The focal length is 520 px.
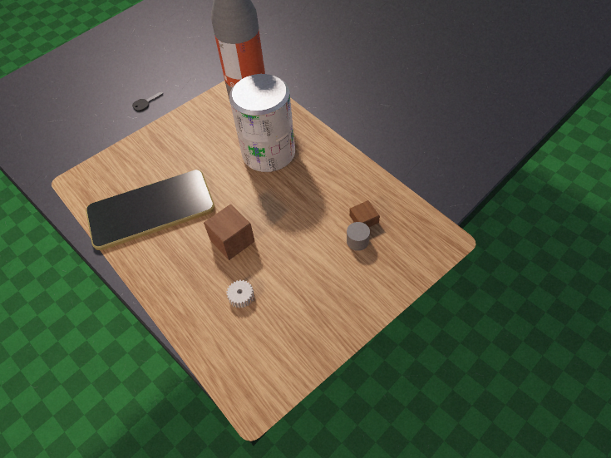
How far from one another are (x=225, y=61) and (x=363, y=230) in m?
0.306

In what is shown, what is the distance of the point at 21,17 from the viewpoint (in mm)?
2278

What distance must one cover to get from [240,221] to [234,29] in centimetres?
25.2

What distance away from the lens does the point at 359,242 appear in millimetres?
610

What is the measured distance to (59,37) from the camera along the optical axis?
7.148 ft

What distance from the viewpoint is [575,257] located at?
4.782 ft

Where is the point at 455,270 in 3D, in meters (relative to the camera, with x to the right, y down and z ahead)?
(0.419, 0.116, 1.453)

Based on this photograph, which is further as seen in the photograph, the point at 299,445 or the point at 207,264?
the point at 299,445

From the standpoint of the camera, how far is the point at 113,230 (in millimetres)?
651

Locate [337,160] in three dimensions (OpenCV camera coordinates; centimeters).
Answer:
(4.4, -9.3, 70.9)

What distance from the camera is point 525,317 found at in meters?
1.364

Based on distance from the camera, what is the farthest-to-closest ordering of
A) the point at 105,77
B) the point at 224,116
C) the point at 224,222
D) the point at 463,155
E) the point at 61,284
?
the point at 61,284 → the point at 105,77 → the point at 224,116 → the point at 463,155 → the point at 224,222

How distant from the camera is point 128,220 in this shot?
25.92 inches

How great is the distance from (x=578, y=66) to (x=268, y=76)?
487 millimetres

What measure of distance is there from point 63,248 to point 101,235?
1033 mm

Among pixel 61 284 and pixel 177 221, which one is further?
pixel 61 284

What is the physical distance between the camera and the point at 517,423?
1.214 m
